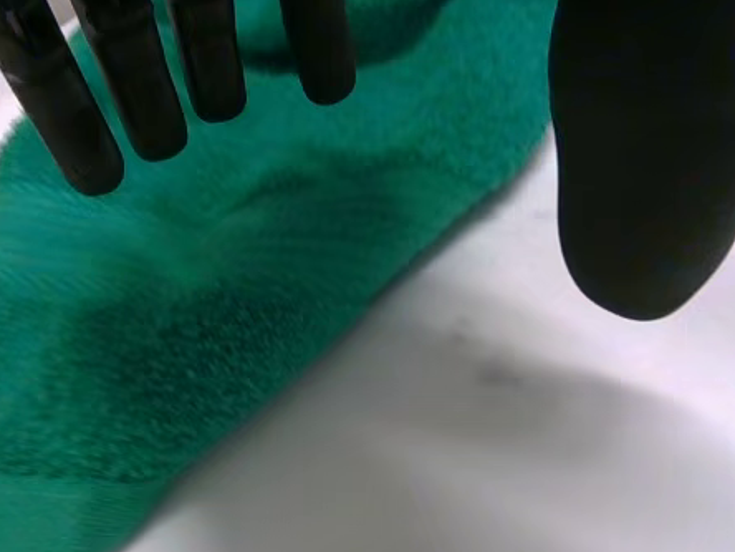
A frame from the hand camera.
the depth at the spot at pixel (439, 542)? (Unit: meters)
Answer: 0.147 meters
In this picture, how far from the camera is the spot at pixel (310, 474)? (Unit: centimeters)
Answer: 16.5 centimeters
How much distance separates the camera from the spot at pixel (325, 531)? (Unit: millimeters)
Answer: 154 millimeters
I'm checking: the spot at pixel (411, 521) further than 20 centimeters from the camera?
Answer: No
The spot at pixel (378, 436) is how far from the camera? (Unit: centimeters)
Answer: 16.8 centimeters
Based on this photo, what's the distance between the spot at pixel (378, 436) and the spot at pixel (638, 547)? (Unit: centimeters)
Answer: 6.1 centimeters
